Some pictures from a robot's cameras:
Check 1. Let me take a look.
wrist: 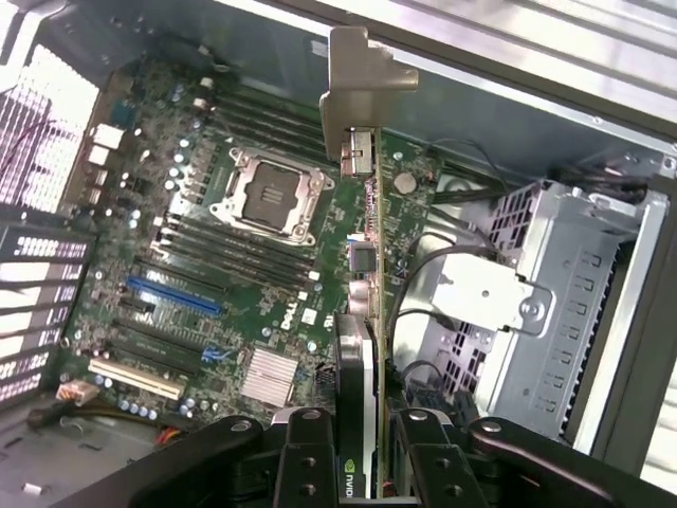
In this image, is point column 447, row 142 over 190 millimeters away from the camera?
Yes.
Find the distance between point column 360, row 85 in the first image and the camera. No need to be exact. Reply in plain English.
The depth is 121 millimeters.
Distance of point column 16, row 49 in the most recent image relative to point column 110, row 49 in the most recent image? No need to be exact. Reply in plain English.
approx 74 millimeters
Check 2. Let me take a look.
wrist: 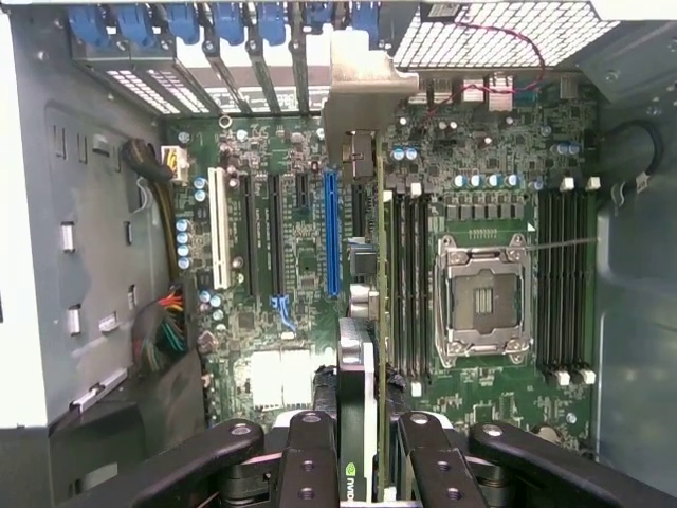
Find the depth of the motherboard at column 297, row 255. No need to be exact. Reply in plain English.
I'd estimate 312 millimeters.
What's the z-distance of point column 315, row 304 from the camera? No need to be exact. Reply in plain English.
316 millimeters.
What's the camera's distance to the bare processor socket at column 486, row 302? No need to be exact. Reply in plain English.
Estimated at 321 millimeters.
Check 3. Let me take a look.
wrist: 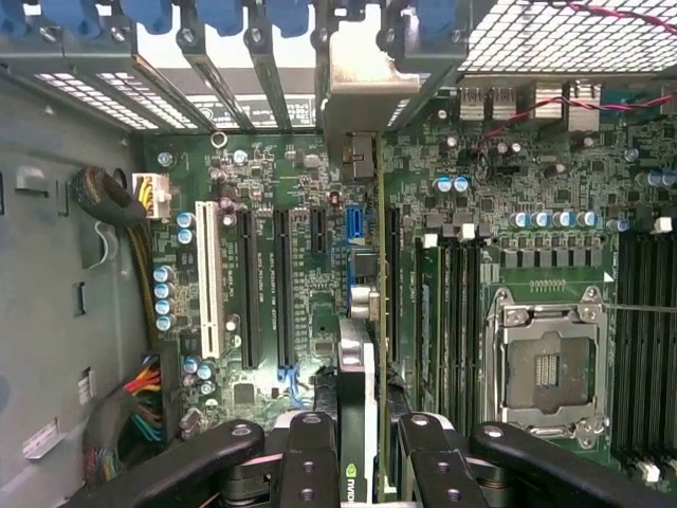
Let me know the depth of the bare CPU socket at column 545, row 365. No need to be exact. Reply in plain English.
Roughly 249 millimeters.
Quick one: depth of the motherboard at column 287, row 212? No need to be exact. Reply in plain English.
Depth: 229 millimeters.
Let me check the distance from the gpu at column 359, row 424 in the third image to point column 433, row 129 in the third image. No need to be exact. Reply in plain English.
approx 172 millimeters
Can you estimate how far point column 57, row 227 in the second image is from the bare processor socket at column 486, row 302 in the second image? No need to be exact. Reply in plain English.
Just about 280 millimeters.
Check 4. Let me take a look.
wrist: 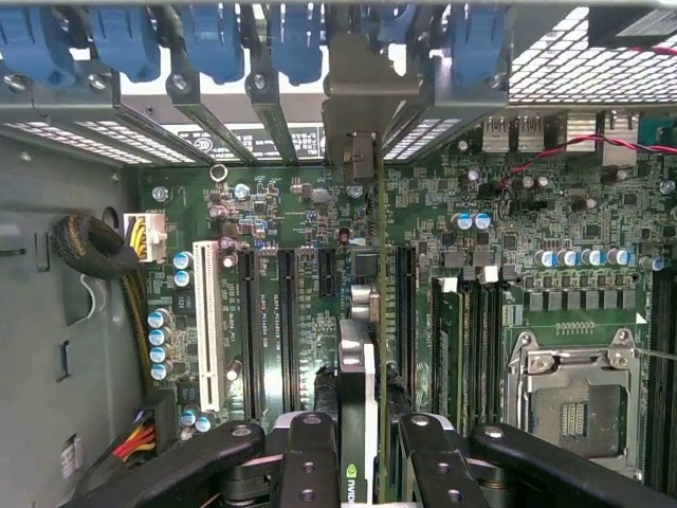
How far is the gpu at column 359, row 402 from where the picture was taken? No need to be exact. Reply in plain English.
Close to 134 millimeters.
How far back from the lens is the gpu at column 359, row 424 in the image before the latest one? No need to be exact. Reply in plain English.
It's about 130 millimeters away.
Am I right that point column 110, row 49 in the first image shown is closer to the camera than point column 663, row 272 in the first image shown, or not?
No.
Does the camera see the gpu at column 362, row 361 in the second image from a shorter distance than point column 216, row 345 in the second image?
Yes.
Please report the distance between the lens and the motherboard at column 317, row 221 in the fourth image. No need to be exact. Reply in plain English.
Approximately 217 millimeters.
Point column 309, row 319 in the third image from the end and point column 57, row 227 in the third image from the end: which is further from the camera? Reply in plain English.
I think point column 309, row 319 in the third image from the end.
